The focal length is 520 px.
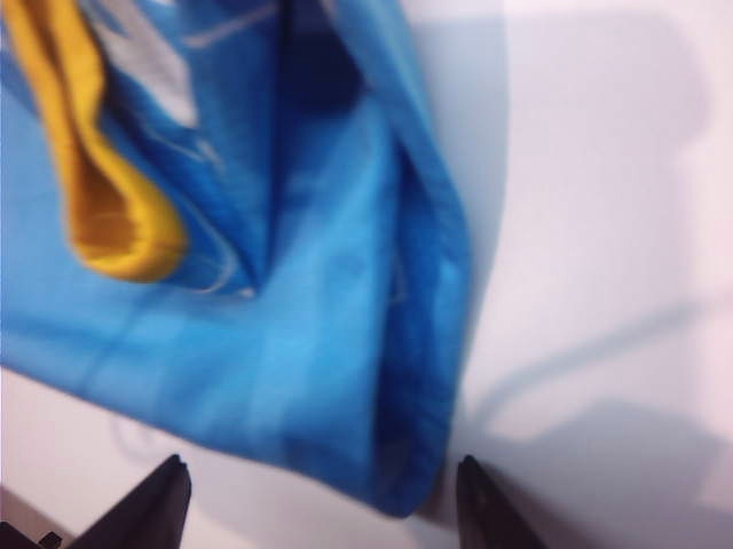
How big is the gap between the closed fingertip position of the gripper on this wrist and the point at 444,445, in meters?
0.031

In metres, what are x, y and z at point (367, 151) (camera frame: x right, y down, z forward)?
(-0.001, -0.026, 0.111)

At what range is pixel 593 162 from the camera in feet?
0.307

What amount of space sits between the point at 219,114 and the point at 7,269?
0.147 metres

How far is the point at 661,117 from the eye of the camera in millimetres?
88

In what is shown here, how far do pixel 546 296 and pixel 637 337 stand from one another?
17 mm

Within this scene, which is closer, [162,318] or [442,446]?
[442,446]

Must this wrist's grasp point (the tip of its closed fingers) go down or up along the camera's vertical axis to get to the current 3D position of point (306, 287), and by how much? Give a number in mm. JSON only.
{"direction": "up", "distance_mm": 34}

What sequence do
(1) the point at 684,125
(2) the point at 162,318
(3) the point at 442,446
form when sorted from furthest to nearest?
(2) the point at 162,318 > (3) the point at 442,446 > (1) the point at 684,125

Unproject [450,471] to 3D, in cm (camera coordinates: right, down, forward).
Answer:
(1.7, 4.4, 11.5)

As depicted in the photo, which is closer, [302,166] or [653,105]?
[653,105]

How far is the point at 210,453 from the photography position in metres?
0.154

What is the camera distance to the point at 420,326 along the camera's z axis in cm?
11.2

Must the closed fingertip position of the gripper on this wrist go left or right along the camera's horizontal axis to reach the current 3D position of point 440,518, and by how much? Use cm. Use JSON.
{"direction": "right", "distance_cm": 2.4}

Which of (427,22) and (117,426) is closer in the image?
(427,22)

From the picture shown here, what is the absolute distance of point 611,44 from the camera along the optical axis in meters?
0.091

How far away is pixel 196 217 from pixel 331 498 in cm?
7.8

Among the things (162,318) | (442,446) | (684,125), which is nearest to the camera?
(684,125)

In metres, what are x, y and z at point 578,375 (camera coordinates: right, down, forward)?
(0.039, 0.020, 0.099)

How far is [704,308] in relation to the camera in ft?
0.289

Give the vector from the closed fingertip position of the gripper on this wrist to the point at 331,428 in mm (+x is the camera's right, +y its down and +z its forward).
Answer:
(0, -3, 18)

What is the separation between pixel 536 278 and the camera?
100 millimetres

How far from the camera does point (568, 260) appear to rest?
0.318 feet

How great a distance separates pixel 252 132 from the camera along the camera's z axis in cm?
11.3

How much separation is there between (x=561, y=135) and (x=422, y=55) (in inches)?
1.31

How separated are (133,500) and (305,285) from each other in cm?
5.8
